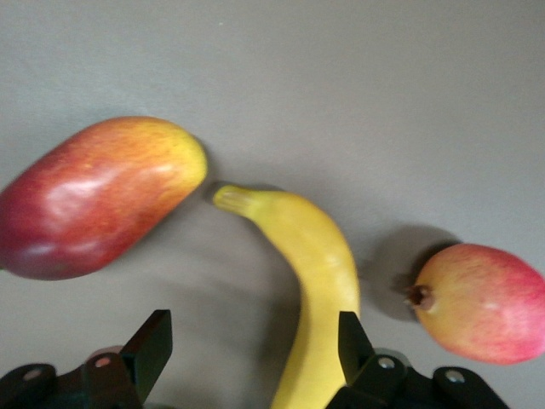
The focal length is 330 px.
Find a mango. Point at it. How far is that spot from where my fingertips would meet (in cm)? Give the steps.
Where the fingertips would meet: at (254, 332), depth ≈ 16.4 cm
Mango: at (99, 196), depth ≈ 16.0 cm
Forward = object depth − fingertip depth = 16.0 − 16.4 = -0.4 cm
Right of the fingertips ≈ -7.6 cm
Down from the fingertips ≈ -6.8 cm
Straight-line distance = √(forward² + right² + down²) = √((-0.4)² + (-7.6)² + (-6.8)²) = 10.2 cm
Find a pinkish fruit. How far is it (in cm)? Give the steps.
Position in the image: (485, 303)
Edges: (475, 244), (475, 360)
Span in the image = 360 − 244 = 116 px
Physical span ≈ 7.0 cm
Depth = focal length × physical span ÷ span in the image = 330 × 7.0 ÷ 116 = 19.9 cm
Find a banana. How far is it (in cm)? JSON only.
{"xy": [319, 281], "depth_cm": 20.0}
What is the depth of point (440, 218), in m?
0.247
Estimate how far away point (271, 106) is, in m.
0.221
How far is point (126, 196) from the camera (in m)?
0.165
